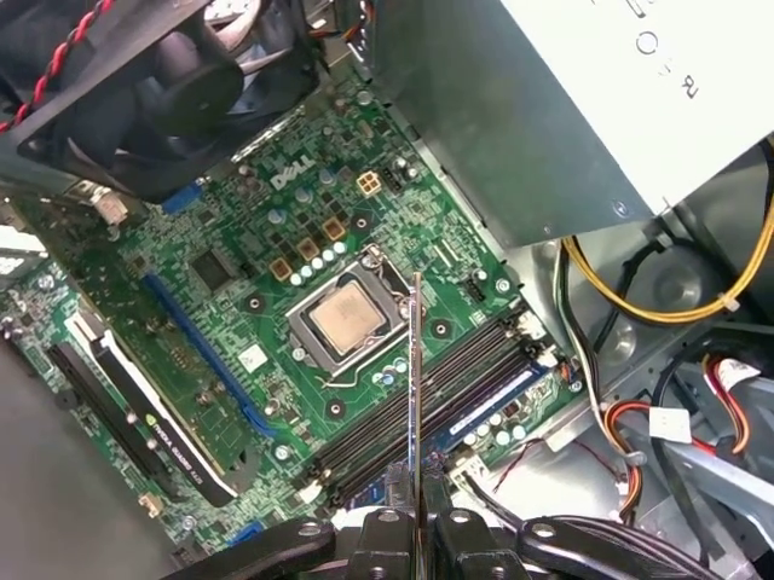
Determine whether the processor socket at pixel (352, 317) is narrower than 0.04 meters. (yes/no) no
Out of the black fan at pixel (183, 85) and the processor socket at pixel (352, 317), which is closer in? the black fan
